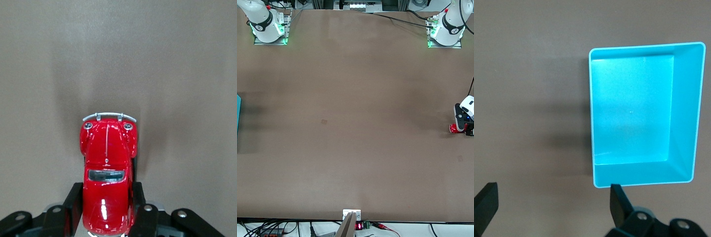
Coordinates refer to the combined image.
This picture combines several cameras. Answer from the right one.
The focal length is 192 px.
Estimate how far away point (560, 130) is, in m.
0.530
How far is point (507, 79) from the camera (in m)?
0.500
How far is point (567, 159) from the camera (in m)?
0.548
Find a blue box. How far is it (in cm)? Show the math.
Pixel: (686, 119)
Opposite edges: (646, 46), (652, 184)
Size in the image = √((652 − 646)² + (184 − 46)²) = 138 px
Real size ≈ 31.9 cm
Distance = focal length × real size ÷ size in the image = 192 × 31.9 ÷ 138 = 44.4 cm
